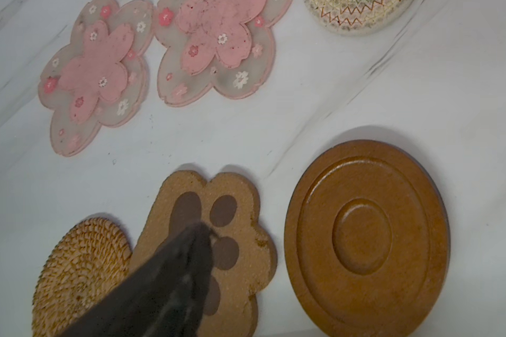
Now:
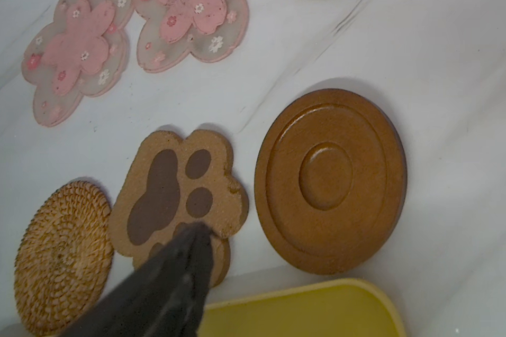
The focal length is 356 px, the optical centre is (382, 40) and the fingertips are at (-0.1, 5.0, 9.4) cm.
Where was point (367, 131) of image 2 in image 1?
[406, 190]
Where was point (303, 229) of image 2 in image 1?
[337, 294]
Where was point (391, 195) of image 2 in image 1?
[435, 264]
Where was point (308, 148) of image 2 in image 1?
[342, 203]
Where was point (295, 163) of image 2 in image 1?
[328, 219]
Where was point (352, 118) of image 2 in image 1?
[389, 174]
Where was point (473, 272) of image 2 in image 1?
out of view
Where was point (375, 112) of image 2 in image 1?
[414, 170]
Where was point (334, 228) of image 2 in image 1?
[371, 296]
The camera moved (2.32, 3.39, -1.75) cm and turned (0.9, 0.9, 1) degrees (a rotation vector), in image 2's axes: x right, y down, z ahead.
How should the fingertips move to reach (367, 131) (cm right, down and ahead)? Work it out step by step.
In image 1: (406, 190)
Lens distortion: small
With the camera's turn undone = (406, 190) rotated by (-0.9, -0.9, -1) degrees = (403, 196)
Disparity in y = 196 - 131 = 65 px
Pixels from centre = 196 - 40 = 156 px
Depth = (focal length * move down - pixels from centre * move ahead) / disparity = (356 * 3.39 - 156 * (-1.75)) / 65 = (1206.84 - (-273)) / 65 = 1479.84 / 65 = 22.8 cm
Right of the camera: about -0.9 cm
Down from the camera: about 5.5 cm
From the fingertips = (right, down, depth) - fingertips = (-0.9, 5.5, 22.8) - (-0.1, 5.0, 9.4) = (-0.8, 0.5, 13.4) cm
Between the fingers? no
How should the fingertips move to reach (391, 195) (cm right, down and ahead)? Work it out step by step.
In image 1: (435, 264)
Lens distortion: small
With the camera's turn undone = (435, 264) rotated by (-0.9, -0.9, -1) degrees = (434, 270)
Disparity in y = 270 - 195 = 75 px
Pixels from centre = 270 - 40 = 230 px
Depth = (focal length * move down - pixels from centre * move ahead) / disparity = (356 * 3.39 - 230 * (-1.75)) / 75 = (1206.84 - (-402.5)) / 75 = 1609.34 / 75 = 21.5 cm
Right of the camera: about 0.6 cm
Down from the camera: about 8.8 cm
From the fingertips = (right, down, depth) - fingertips = (0.6, 8.8, 21.5) - (-0.1, 5.0, 9.4) = (0.7, 3.8, 12.1) cm
Between the fingers? no
